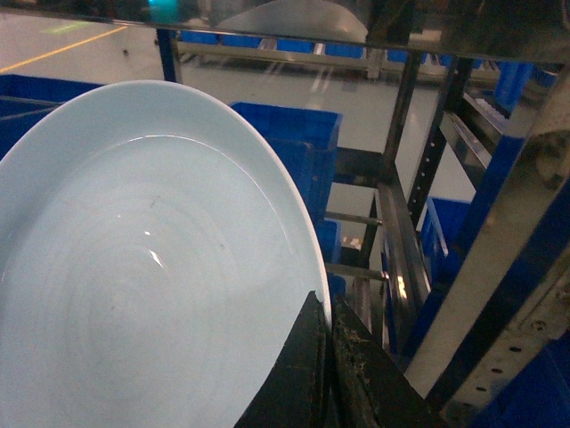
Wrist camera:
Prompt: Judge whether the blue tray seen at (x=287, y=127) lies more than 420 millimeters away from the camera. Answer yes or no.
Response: Yes.

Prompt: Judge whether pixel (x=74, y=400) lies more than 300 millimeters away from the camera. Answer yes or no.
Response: No.

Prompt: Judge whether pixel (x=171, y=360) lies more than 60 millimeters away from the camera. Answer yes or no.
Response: Yes.

